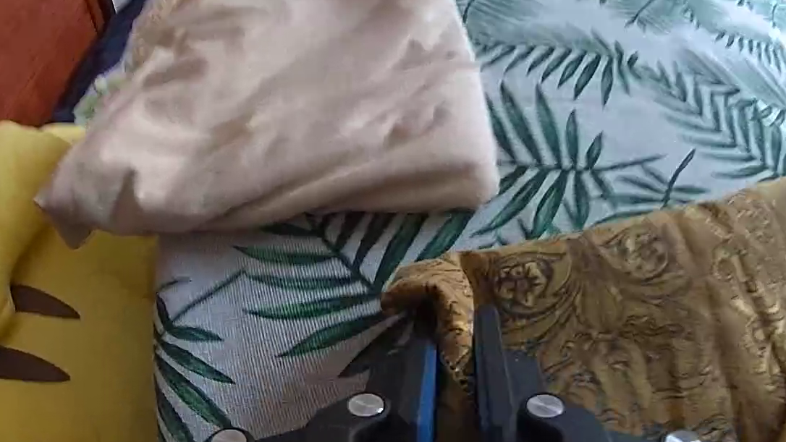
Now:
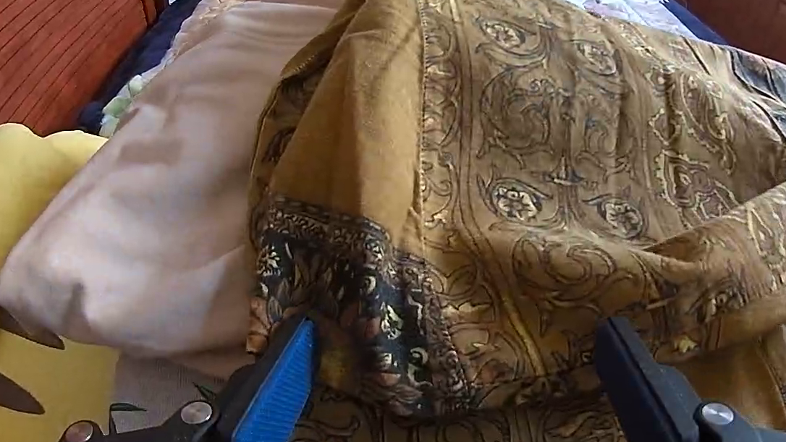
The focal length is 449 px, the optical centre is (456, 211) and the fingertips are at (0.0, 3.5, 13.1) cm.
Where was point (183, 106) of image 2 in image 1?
[193, 39]
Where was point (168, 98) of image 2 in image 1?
[176, 37]
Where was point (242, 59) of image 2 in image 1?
[242, 5]
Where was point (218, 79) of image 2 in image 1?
[221, 17]
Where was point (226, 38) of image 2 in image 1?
out of view
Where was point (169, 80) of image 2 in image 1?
[172, 26]
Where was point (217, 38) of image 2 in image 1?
out of view
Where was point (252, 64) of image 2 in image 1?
[252, 7]
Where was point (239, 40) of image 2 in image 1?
out of view
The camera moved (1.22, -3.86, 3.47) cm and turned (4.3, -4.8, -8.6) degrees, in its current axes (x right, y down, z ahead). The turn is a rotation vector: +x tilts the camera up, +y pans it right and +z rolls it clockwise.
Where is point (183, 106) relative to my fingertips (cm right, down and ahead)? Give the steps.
In image 1: (193, 39)
Lens distortion: large, but it mostly cancels out here
Without the rotation = (193, 39) rotated by (-4.3, 4.8, 8.6) degrees = (271, 51)
Parallax in x = 271 - 183 = 88 px
Pixels from centre = 271 - 456 = -185 px
Depth = (focal length · move right - pixels from centre · move ahead) / parallax = (449 · 1.22 - (-185) · 3.47) / 88 = (547.78 - (-641.95)) / 88 = 1189.73 / 88 = 13.5 cm
Right of the camera ≈ -9.7 cm
Down from the camera ≈ -3.7 cm
From the fingertips = (right, down, depth) - fingertips = (-9.7, -3.7, 13.5) - (0.0, 3.5, 13.1) = (-9.7, -7.2, 0.4) cm
Is that point where the fingertips would close? no
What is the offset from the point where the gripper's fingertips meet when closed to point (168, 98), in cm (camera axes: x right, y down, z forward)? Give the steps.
In image 1: (176, 37)
Lens distortion: large, but it mostly cancels out here
Without the rotation = (176, 37) rotated by (-4.3, 4.8, 8.6) degrees = (257, 47)
Parallax in x = 257 - 168 = 89 px
Pixels from centre = 257 - 456 = -199 px
Depth = (focal length · move right - pixels from centre · move ahead) / parallax = (449 · 1.22 - (-199) · 3.47) / 89 = (547.78 - (-690.53)) / 89 = 1238.31 / 89 = 13.9 cm
Right of the camera ≈ -10.8 cm
Down from the camera ≈ -4.2 cm
From the fingertips = (right, down, depth) - fingertips = (-10.8, -4.2, 13.9) - (0.0, 3.5, 13.1) = (-10.8, -7.7, 0.8) cm
Is that point where the fingertips would close? no
